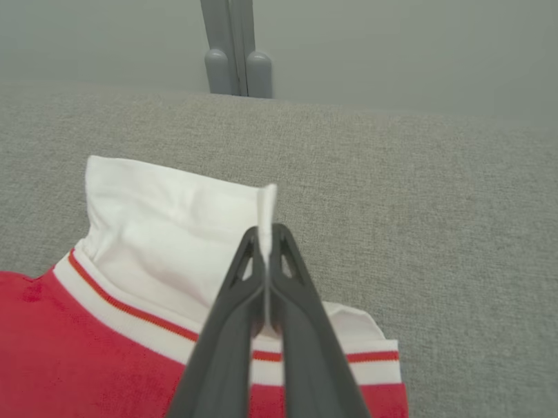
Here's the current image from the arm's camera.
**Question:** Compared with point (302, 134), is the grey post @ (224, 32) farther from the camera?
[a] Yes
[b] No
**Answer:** [a] Yes

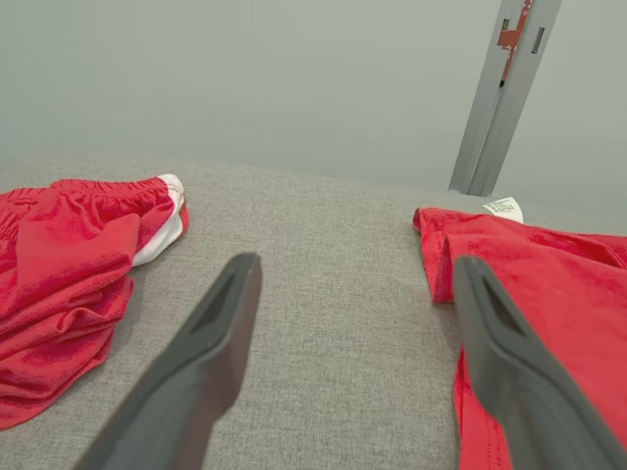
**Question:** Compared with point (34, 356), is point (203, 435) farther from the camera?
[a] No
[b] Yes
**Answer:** [a] No

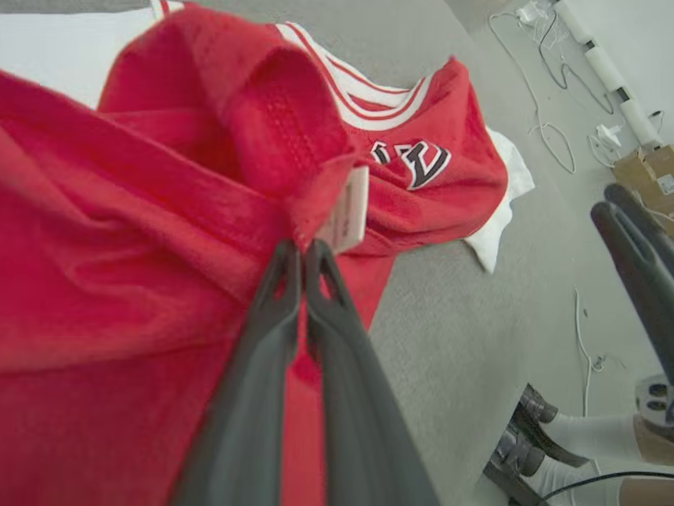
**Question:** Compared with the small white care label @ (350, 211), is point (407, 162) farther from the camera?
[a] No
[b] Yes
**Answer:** [b] Yes

